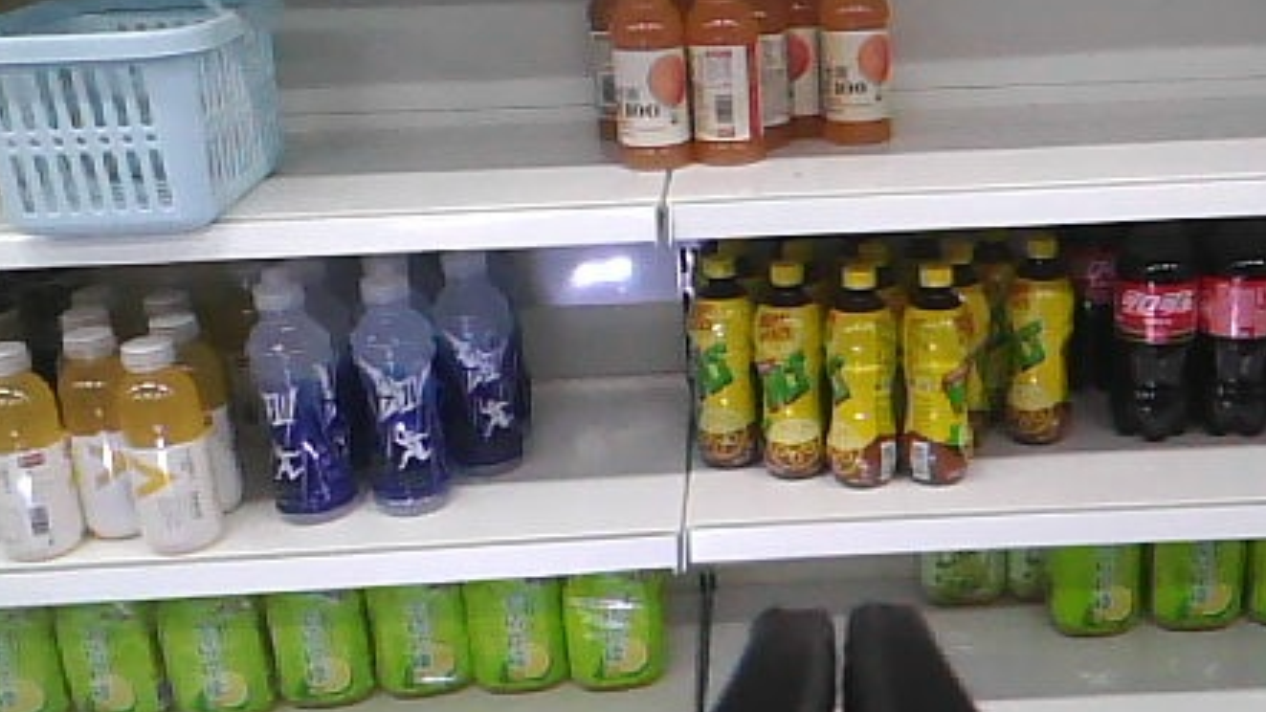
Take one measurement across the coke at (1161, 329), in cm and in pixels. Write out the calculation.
Real size ≈ 7.5 cm
Endpoints: (1116, 328), (1196, 331)
Size in the image = √((1196 − 1116)² + (331 − 328)²) = 80 px
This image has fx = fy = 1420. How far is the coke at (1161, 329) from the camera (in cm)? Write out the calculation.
Distance = focal length × real size / size in the image = 1420 × 7.5 / 80 = 133.1 cm
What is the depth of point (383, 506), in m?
1.287
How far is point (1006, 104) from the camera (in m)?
1.459
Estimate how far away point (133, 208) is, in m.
1.075
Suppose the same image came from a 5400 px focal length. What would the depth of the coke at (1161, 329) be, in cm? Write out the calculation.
Distance = focal length × real size / size in the image = 5400 × 7.5 / 80 = 506.2 cm
